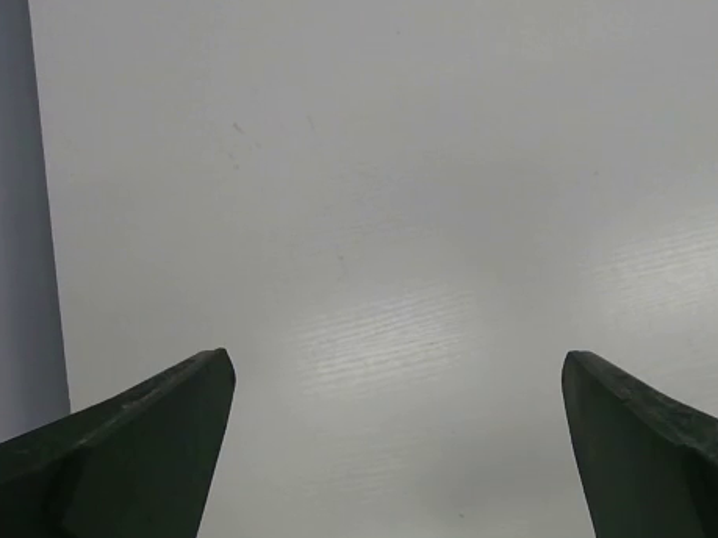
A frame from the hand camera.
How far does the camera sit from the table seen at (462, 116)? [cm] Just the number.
44.5

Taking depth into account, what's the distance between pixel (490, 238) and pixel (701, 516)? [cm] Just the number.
35.9

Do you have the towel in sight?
no

